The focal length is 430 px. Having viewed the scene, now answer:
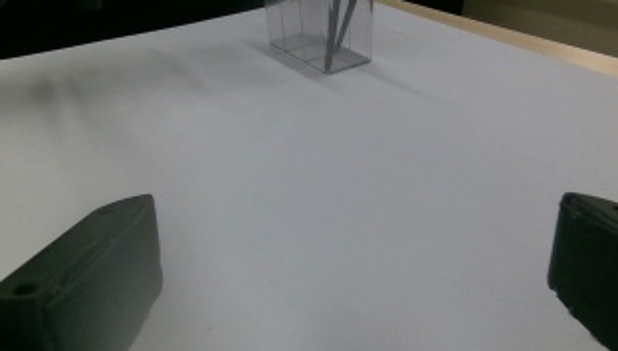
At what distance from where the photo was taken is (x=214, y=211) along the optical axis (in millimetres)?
263

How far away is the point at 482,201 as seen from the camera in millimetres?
251

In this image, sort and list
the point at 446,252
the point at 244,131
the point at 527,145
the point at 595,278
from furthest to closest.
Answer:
the point at 244,131 → the point at 527,145 → the point at 446,252 → the point at 595,278

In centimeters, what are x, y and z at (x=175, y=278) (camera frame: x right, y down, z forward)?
(-6.8, 5.3, 22.0)

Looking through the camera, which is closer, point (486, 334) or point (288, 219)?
point (486, 334)

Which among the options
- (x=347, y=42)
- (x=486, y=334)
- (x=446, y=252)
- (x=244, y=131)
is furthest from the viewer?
(x=347, y=42)

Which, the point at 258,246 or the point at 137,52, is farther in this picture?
the point at 137,52

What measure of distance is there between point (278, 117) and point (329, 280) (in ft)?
0.593

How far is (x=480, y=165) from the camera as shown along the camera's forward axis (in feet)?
0.919

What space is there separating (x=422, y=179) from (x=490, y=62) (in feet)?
0.698

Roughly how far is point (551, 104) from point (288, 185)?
22.6 cm

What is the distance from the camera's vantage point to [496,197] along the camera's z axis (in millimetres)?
253

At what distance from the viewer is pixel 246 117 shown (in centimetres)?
36.2

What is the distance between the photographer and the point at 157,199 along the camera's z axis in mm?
279

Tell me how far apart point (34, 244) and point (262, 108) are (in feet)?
0.653

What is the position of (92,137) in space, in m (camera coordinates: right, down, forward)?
(-0.178, -0.031, 0.356)

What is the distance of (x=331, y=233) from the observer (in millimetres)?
239

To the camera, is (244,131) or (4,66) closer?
(244,131)

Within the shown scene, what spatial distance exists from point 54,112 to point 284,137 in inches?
9.13

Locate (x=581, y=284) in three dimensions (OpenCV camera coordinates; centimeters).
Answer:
(5.1, 2.0, 7.8)

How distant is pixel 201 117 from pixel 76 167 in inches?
4.07

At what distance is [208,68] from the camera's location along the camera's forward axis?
46.3 cm

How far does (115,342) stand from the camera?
7.0 cm
